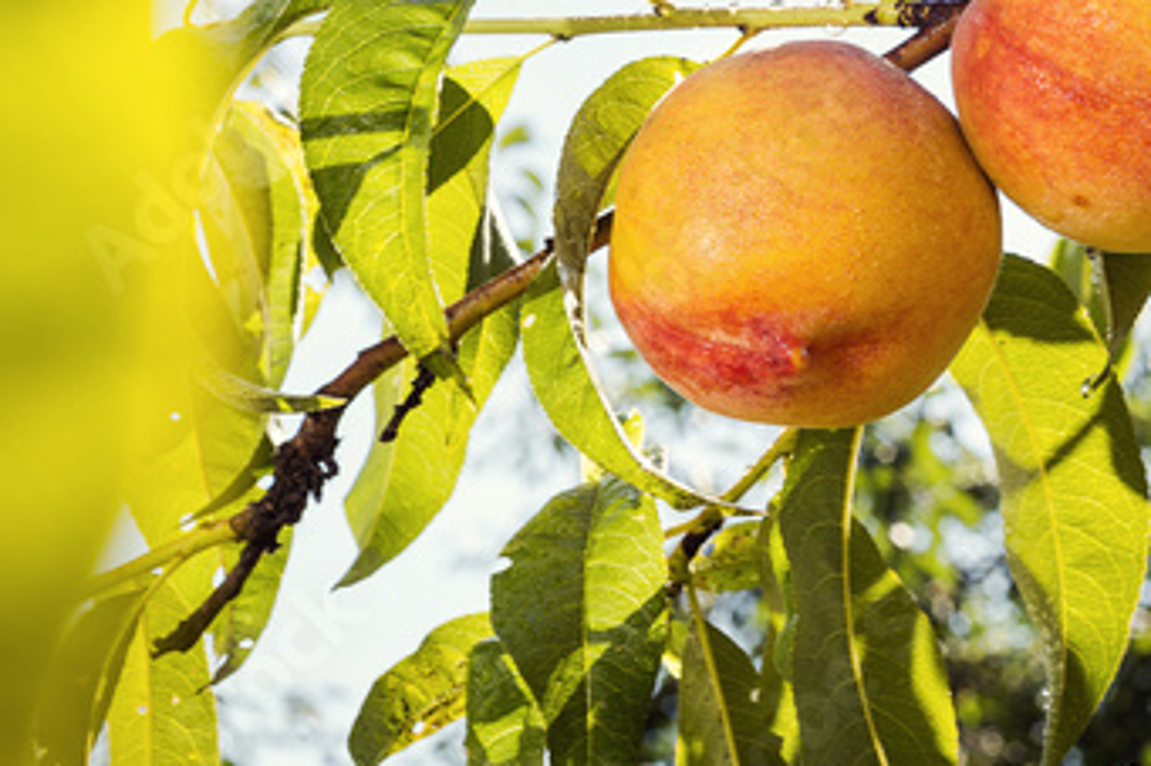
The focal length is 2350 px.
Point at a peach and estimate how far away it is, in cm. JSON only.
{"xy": [801, 237], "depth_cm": 40.3}
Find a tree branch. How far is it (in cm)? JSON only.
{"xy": [916, 48], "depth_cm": 45.6}
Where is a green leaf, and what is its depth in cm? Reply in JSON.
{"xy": [1061, 487], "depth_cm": 47.9}
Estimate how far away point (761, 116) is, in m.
0.409
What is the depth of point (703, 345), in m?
0.414
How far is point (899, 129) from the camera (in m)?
0.413
